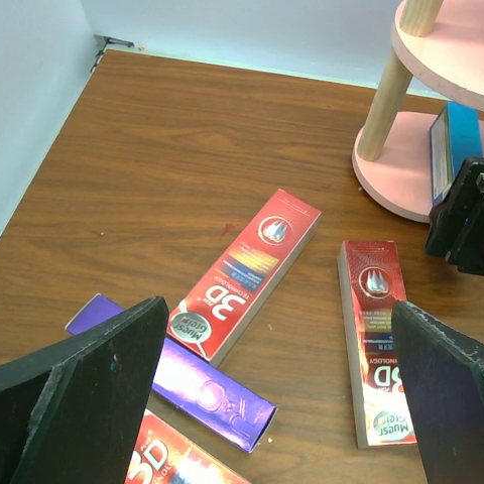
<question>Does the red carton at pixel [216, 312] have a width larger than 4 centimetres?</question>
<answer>Yes.</answer>
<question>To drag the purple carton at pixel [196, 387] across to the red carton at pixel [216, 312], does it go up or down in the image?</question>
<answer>Up.</answer>
